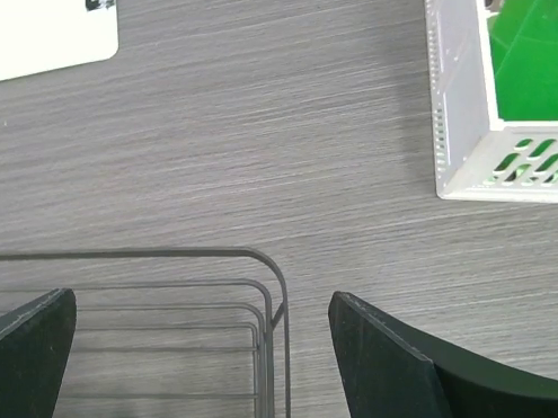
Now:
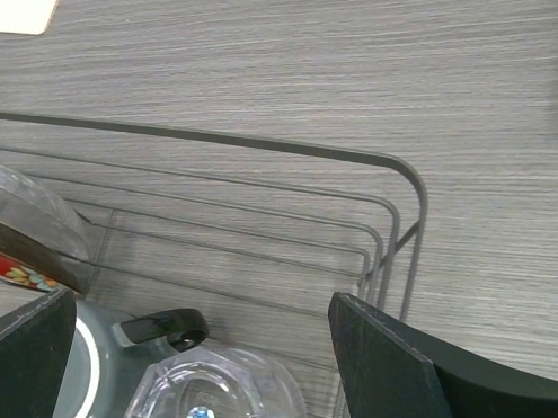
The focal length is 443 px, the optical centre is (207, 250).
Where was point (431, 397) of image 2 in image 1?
on the gripper
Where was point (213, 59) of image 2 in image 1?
[101, 152]
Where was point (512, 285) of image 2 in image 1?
[415, 321]
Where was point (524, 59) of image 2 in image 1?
[375, 122]
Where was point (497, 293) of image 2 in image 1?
hidden
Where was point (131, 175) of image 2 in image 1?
[35, 281]
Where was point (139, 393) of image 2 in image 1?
out of view
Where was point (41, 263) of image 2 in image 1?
out of view
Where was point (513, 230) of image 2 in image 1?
[404, 271]
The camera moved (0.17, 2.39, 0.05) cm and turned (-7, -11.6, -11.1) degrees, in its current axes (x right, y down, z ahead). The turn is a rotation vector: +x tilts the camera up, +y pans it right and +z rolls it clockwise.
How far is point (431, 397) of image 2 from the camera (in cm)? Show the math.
Same point in image 1: it moves with the camera, so can't triangulate
Depth ≈ 8.2 cm
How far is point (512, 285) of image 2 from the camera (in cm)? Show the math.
Same point in image 1: (415, 321)
Lens distortion: small
Without the rotation = (415, 321) rotated by (7, 11.6, 11.1) degrees = (517, 324)
Parallax in y = 324 - 285 = 39 px
Pixels from centre = 324 - 250 = 74 px
Depth = (focal length × move down - pixels from centre × move ahead) / parallax = (443 × 2.39 - 74 × 0.05) / 39 = (1058.77 - 3.7) / 39 = 1055.07 / 39 = 27.1 cm
